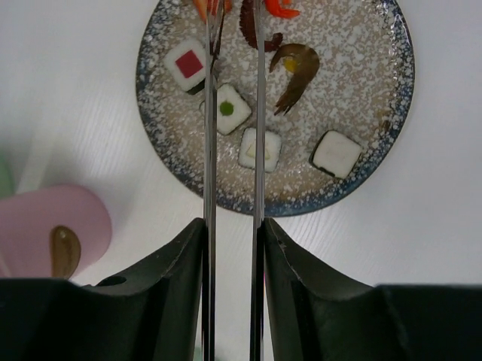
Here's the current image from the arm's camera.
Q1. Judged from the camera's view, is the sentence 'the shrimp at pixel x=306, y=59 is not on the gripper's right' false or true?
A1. false

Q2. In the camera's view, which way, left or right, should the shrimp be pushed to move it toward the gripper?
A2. left

